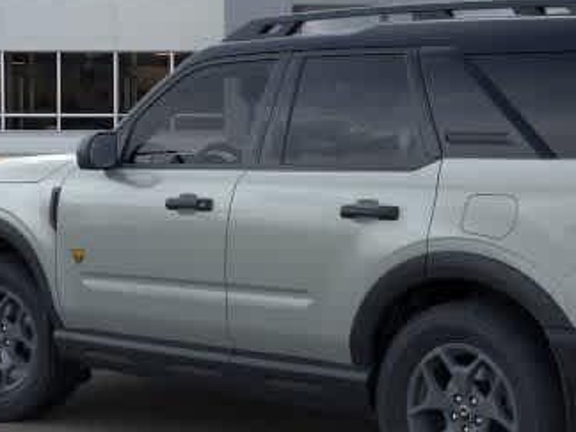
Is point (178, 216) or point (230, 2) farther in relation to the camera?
point (230, 2)

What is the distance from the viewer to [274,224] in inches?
185

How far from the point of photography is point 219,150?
16.7 feet

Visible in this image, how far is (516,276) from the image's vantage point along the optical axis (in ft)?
13.1

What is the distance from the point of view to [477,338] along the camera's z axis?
4.10 m

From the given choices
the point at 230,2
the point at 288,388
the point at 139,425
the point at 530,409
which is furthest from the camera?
the point at 230,2

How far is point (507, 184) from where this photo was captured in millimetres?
4071

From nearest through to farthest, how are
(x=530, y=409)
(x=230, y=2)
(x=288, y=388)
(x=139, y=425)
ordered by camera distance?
(x=530, y=409) → (x=288, y=388) → (x=139, y=425) → (x=230, y=2)

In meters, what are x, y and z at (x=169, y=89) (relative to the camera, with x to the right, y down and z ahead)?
(-0.50, -0.54, 5.28)

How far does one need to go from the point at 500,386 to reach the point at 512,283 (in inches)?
14.7

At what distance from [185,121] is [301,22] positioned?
666mm

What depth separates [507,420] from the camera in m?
4.09

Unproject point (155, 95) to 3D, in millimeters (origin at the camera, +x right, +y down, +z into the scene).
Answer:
(-571, -528, 5357)

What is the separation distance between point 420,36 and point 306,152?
643mm

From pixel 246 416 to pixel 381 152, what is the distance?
183 centimetres

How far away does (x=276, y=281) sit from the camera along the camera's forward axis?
471 centimetres

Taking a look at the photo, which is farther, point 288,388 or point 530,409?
point 288,388

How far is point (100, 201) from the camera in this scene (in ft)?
17.6

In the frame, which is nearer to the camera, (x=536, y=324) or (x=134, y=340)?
(x=536, y=324)

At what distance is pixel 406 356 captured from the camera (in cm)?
431

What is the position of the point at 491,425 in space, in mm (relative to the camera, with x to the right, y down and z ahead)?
(700, 720, 4185)

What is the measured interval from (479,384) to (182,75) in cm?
197

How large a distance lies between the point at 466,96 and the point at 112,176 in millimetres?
1778
